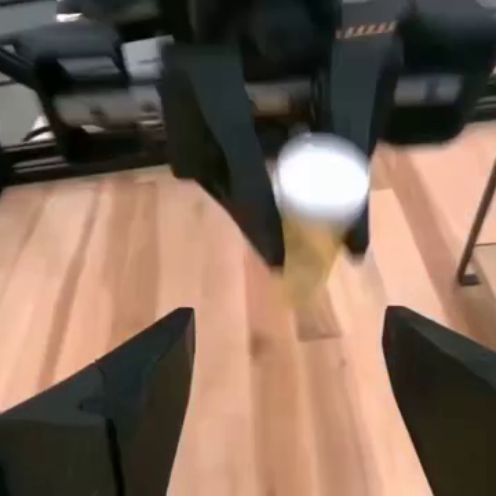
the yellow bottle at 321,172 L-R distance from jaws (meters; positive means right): +0.01
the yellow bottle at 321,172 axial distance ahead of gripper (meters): 0.03
